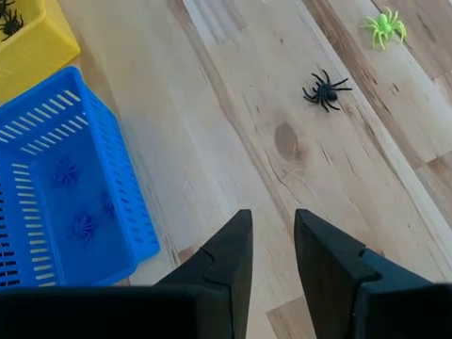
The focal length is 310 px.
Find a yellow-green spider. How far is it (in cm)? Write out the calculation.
Pixel: (383, 26)
Endpoints: (372, 35), (399, 21)
Size in pixels = √((399 − 372)² + (35 − 21)²) = 30 px
Real size ≈ 2.2 cm
Depth = focal length × real size ÷ size in pixels = 310 × 2.2 ÷ 30 = 22.7 cm
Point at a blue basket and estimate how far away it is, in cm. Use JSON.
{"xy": [44, 188], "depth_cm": 26.6}
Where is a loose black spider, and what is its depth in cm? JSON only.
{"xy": [326, 91], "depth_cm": 22.9}
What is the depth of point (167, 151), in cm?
25.0
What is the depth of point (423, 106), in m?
0.21
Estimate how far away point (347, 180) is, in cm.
21.4
